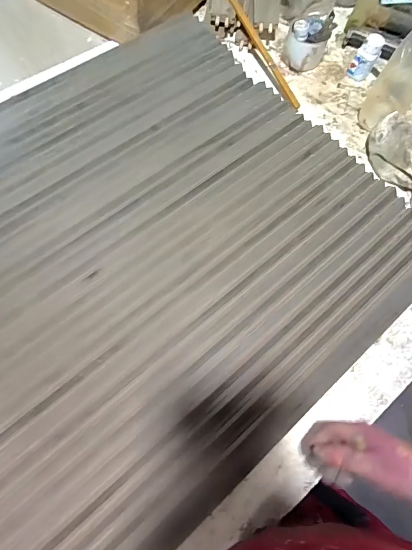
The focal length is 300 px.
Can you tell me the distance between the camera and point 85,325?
0.373 meters

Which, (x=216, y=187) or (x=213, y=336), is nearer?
(x=213, y=336)

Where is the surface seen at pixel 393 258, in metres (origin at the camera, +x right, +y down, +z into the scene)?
(0.269, -0.024, 0.426)

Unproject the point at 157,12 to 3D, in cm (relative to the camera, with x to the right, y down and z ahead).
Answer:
(-9.3, -49.9, 56.5)

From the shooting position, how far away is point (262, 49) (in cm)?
60.8

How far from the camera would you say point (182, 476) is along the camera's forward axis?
1.076 ft

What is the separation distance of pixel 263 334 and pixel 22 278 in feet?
1.049

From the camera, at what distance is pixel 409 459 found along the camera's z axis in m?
0.299

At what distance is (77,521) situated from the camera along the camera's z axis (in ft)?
1.012

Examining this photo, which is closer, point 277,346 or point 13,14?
point 277,346

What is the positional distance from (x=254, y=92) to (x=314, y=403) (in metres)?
0.515

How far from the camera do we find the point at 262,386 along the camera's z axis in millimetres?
359

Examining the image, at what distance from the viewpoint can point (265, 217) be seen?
43.2 centimetres

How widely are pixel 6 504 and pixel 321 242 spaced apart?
0.485 m

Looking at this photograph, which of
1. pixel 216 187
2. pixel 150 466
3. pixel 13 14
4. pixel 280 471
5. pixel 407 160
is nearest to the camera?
pixel 150 466

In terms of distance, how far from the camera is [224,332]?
37.8cm

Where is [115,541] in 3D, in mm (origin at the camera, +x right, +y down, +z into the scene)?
(-93, 273, 304)

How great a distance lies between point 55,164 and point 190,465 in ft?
1.474

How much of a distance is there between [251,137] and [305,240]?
197 millimetres

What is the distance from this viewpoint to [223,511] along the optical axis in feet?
1.162

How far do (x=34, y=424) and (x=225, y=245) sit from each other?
31.8cm

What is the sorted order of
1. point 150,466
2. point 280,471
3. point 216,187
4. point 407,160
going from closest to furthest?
1. point 150,466
2. point 280,471
3. point 216,187
4. point 407,160

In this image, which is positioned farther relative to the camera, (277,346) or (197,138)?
(197,138)
